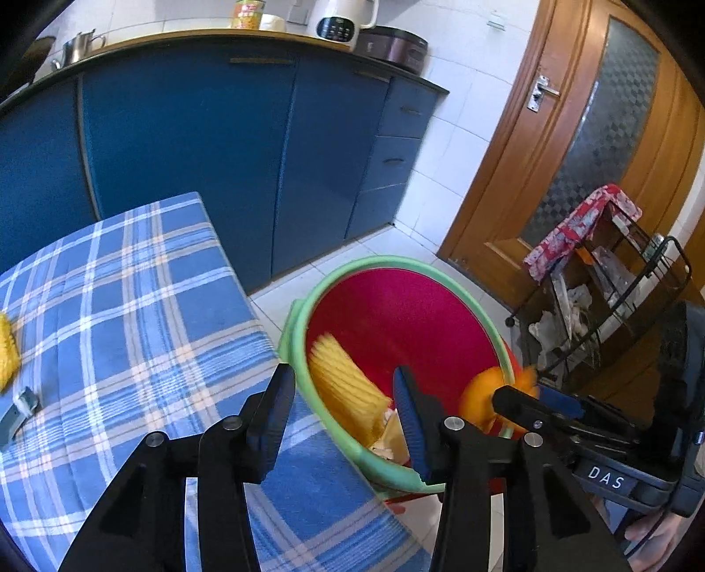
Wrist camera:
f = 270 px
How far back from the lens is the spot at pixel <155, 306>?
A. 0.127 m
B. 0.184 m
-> B
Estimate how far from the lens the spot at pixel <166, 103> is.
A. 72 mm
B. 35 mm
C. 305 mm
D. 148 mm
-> C
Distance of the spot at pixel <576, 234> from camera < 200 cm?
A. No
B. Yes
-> B
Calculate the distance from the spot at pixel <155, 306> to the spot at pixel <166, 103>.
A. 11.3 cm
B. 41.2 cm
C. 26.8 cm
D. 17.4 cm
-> B
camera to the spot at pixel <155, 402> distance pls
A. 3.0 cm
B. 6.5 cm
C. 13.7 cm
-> C
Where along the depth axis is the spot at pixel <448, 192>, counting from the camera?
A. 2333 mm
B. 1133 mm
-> B
